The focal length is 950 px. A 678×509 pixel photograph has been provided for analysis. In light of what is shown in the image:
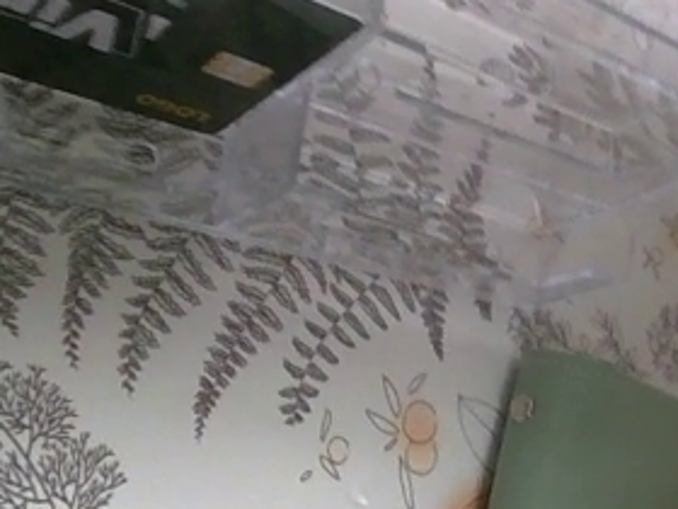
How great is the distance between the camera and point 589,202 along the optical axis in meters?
0.272

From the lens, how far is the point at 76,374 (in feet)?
0.594

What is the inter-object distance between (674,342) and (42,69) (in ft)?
0.672

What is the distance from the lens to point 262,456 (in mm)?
203

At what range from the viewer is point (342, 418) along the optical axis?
0.216 m

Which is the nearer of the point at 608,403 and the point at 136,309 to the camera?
the point at 136,309

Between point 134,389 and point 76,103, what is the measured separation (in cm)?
5.8

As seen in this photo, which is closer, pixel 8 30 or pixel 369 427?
pixel 8 30

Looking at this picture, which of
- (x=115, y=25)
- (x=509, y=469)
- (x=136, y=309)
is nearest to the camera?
(x=115, y=25)

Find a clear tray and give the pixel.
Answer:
(596, 47)

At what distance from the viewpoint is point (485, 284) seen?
245mm

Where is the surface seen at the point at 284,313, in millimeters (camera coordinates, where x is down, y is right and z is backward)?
(13, -12, -209)

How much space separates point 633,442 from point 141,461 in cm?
12.5

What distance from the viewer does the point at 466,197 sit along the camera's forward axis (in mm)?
244

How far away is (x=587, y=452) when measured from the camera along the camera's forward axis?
232 millimetres

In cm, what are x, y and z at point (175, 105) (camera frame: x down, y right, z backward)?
(-3.0, -3.2, -18.6)

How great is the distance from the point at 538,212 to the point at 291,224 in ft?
0.266

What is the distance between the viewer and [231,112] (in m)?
0.189
